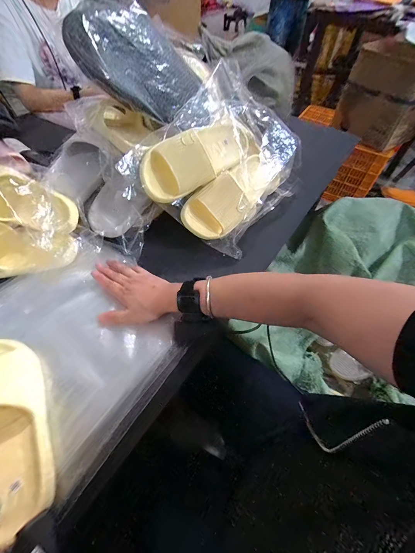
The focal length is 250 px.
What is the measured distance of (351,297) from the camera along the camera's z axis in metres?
0.29

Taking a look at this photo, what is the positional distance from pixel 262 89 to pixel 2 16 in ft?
2.86

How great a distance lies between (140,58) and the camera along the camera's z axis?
469 mm

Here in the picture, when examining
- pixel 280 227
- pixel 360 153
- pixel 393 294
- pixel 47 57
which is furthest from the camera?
pixel 360 153

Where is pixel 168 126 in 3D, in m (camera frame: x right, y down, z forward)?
(-0.074, -0.288, 0.474)

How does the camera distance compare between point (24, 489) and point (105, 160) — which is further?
point (105, 160)

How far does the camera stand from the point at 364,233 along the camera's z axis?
786 millimetres

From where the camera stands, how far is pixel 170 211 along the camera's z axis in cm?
47.6

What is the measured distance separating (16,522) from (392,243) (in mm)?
1004

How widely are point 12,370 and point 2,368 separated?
1.2 cm

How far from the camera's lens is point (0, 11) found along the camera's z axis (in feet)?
2.46

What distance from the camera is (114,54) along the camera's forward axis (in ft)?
1.46

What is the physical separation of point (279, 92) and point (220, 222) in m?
0.90

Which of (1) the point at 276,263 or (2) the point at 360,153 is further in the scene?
(2) the point at 360,153

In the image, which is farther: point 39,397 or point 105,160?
point 105,160

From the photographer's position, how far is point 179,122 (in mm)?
485

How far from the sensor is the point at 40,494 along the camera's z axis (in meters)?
0.28

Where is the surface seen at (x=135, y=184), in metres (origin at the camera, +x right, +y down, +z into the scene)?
(-0.130, -0.167, 0.448)

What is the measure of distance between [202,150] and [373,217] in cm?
63.4

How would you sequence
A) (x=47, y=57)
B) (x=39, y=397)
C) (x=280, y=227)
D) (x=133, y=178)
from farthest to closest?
1. (x=47, y=57)
2. (x=280, y=227)
3. (x=133, y=178)
4. (x=39, y=397)

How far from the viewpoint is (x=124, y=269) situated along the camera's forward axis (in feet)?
1.54

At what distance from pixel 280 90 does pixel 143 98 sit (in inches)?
32.36

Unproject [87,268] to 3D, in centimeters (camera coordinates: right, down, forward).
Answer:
(-22.8, -1.6, 47.0)
